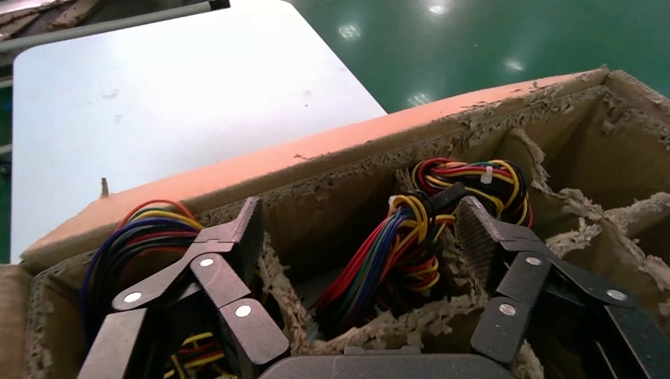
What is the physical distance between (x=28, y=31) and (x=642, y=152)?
1.67 metres

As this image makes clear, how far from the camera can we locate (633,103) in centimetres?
24.1

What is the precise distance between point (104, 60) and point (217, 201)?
67.2 cm

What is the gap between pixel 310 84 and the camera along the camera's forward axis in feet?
2.10

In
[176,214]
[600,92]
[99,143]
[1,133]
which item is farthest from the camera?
[1,133]

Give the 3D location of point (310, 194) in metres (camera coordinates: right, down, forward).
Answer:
(-0.016, 0.001, 0.207)

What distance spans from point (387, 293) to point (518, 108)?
15.1 cm

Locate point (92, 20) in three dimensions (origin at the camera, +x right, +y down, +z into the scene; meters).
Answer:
(-0.877, -0.616, 1.218)

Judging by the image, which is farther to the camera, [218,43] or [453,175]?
[218,43]

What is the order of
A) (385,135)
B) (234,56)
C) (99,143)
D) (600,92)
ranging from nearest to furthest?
(385,135) < (600,92) < (99,143) < (234,56)

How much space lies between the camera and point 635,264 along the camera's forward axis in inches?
7.16

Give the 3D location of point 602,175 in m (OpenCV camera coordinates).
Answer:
(0.207, -0.014, 0.266)

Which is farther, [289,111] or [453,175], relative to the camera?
[289,111]

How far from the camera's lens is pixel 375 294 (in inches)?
6.94

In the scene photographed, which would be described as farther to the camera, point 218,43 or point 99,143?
point 218,43

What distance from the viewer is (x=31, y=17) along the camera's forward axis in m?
1.22

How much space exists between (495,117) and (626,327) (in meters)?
0.17

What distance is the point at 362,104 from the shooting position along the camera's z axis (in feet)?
2.01

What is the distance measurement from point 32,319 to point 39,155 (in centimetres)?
52.1

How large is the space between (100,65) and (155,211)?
0.67 metres

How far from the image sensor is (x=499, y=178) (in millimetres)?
172

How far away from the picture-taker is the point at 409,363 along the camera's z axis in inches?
2.62

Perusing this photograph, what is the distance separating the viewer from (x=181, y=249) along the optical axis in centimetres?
15.7
